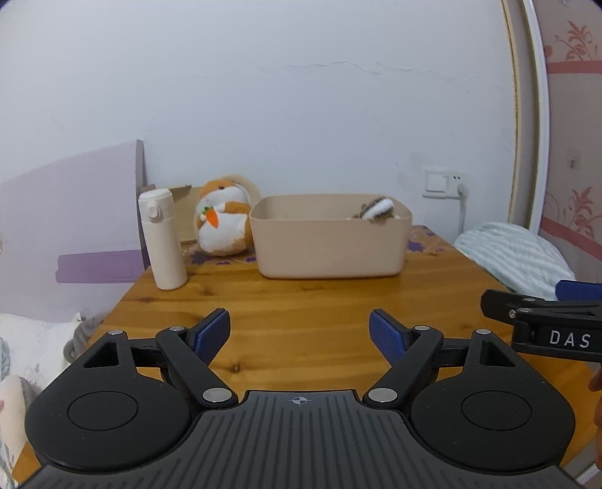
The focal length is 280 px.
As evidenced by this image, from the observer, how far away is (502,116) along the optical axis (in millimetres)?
686

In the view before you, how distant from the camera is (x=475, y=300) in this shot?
0.416 m

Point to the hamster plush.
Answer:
[222, 221]

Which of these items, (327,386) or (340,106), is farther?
(340,106)

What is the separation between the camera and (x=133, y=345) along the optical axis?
84 mm

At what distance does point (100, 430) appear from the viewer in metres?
0.039

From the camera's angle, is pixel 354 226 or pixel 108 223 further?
pixel 108 223

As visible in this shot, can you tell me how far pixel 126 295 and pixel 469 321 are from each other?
605 mm

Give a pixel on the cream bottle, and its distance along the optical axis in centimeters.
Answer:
(162, 240), 44.8 centimeters

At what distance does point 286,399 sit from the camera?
6.0cm

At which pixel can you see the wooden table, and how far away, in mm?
[301,297], 461 mm

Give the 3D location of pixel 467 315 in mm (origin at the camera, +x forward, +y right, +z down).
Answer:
(382, 265, 110)

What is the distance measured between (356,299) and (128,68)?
84.0cm

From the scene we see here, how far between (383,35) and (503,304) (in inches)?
30.41

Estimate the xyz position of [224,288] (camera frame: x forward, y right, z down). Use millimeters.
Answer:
(493, -140, 77)

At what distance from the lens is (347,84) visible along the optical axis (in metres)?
0.647

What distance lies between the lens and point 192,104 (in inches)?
24.98

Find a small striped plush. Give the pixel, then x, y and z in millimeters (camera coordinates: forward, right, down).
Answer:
[378, 210], at (436, 124, -57)

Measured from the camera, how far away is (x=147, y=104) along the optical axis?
61.6 cm

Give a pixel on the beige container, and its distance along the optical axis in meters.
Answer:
(331, 244), 0.472 meters

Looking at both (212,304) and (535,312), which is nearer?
(535,312)

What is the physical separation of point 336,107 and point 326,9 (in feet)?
0.986
